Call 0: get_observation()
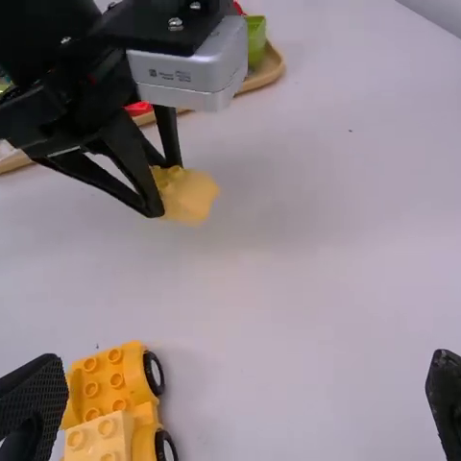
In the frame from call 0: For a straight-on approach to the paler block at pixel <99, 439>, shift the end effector 7.3 centimetres left and 10.1 centimetres down.
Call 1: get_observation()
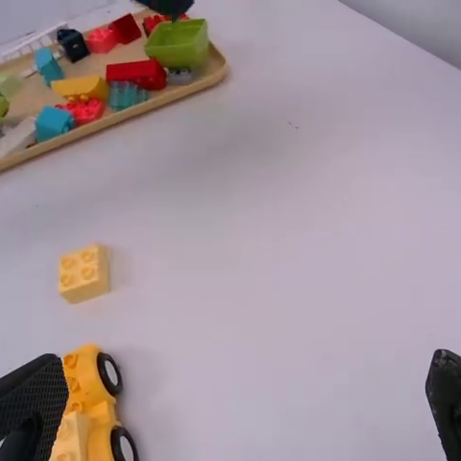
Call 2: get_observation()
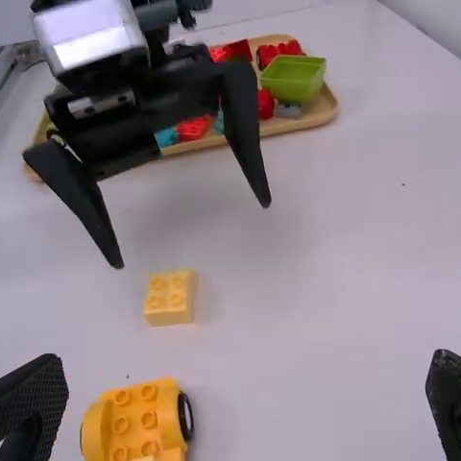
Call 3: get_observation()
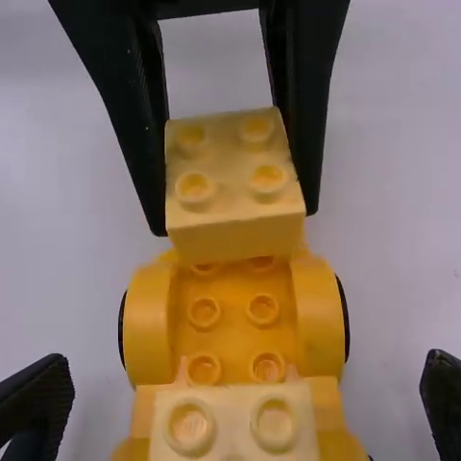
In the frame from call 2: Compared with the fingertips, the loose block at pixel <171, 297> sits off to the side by 5.3 centimetres left.
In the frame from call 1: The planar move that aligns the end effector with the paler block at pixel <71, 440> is 8.8 centimetres left and 10.4 centimetres down.
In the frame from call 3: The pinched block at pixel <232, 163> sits 5.2 centimetres from the gripper's fingertips.
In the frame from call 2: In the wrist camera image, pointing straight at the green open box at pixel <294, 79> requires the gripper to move up.
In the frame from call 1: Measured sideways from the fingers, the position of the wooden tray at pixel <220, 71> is 2.8 centimetres left.
